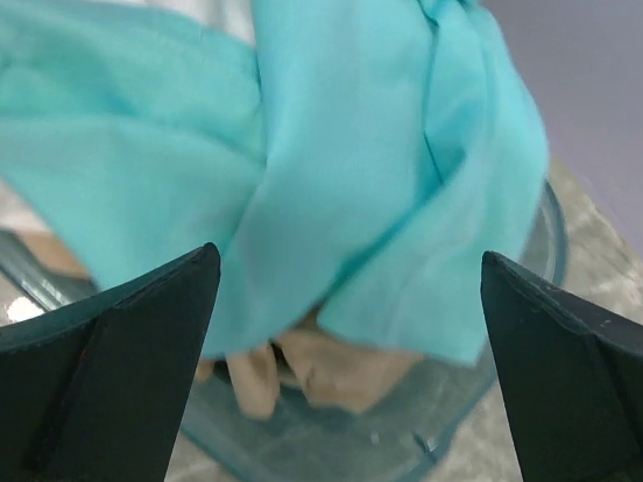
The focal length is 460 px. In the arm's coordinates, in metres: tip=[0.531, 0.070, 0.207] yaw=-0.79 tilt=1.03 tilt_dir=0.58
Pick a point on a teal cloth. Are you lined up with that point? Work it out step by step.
Teal cloth: at (353, 158)
Spot straight below the gripper: (317, 259)
Error right in the image ≈ 0.012 m
Error up in the image ≈ 0.042 m
Image right, in the arm's axes = (cos(yaw), sin(yaw)) = (cos(-0.79), sin(-0.79)) = (0.704, -0.710)
Image up, in the arm's axes = (-sin(yaw), cos(yaw)) = (0.710, 0.704)
Move = error right · image right + error up · image up = 0.012 · (0.704, -0.710) + 0.042 · (0.710, 0.704) = (0.038, 0.021) m
Goal = tip + move = (0.531, 0.070) + (0.038, 0.021) = (0.569, 0.091) m
Distance to move = √(0.038² + 0.021²) = 0.043 m
Lined up (within 0.02 m)? 0.043 ≥ 0.02, so no
